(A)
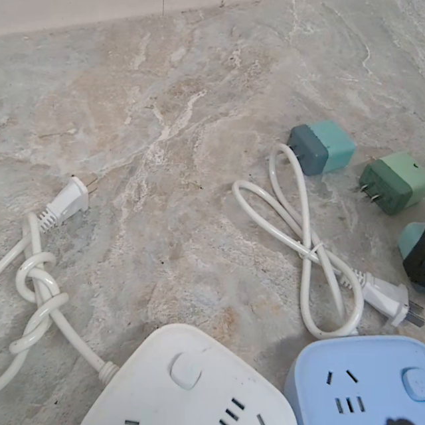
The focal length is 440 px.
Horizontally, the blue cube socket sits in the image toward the right.
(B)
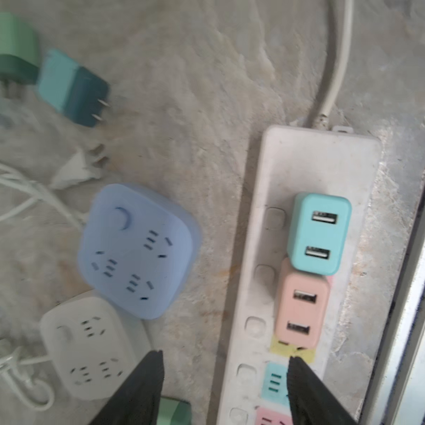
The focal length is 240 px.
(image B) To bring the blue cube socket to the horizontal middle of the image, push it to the right.
